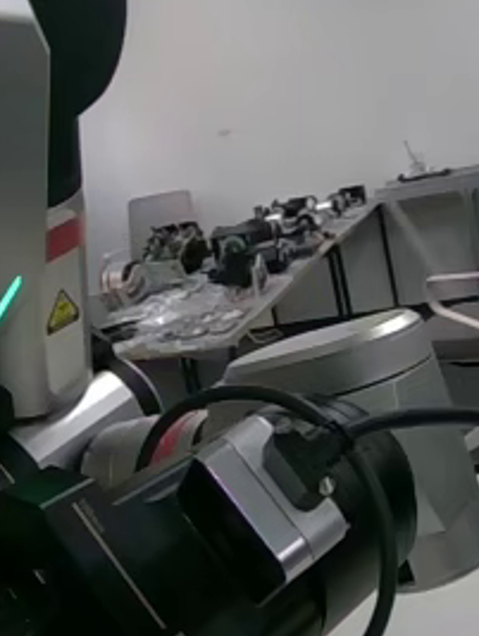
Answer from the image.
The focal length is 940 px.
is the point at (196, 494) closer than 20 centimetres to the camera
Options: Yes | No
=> No
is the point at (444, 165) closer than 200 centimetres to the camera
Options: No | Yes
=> No
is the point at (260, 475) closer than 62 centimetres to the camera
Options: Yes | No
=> Yes
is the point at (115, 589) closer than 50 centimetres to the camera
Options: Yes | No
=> Yes
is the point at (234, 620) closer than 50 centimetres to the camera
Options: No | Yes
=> Yes
